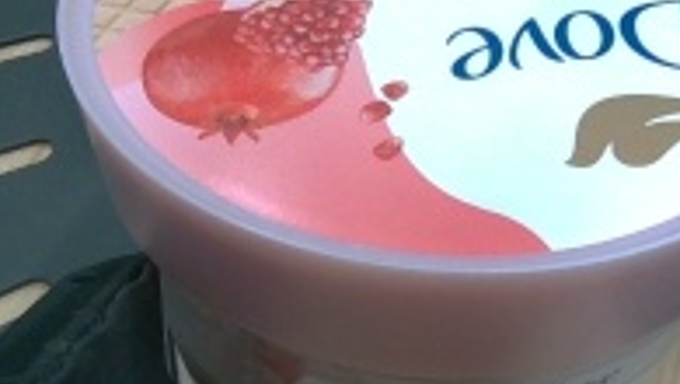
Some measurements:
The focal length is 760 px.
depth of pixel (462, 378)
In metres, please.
0.074 metres
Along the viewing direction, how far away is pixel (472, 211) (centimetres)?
6.9 centimetres
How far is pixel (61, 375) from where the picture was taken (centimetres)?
6.9 centimetres
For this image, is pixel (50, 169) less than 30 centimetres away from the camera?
Yes
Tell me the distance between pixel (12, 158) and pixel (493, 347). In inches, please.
5.6 inches
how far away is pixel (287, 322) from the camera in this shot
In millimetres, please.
74 millimetres
